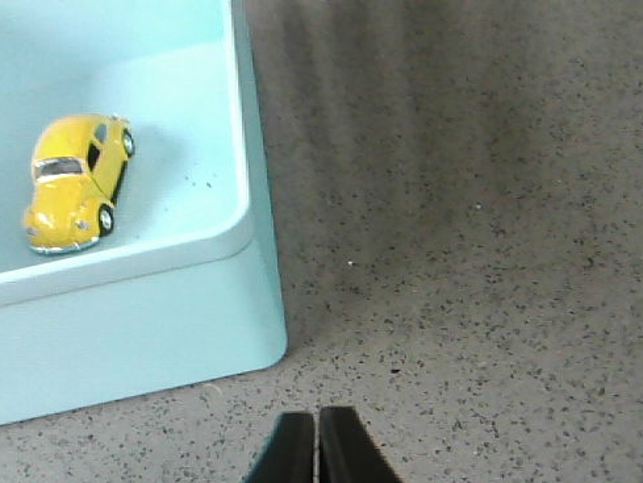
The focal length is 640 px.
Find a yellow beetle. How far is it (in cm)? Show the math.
Position in the image: (84, 150)
Opposite edges: (56, 253), (93, 115)
Apparent size = √((93 - 56)² + (253 - 115)²) = 143 px
Real size ≈ 9.0 cm
Depth = focal length × real size / apparent size = 640 × 9.0 / 143 = 40.3 cm
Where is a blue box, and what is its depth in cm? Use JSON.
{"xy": [23, 334], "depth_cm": 25.5}
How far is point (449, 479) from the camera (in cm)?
25.8
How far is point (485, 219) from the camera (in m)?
0.340
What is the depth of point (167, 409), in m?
0.302
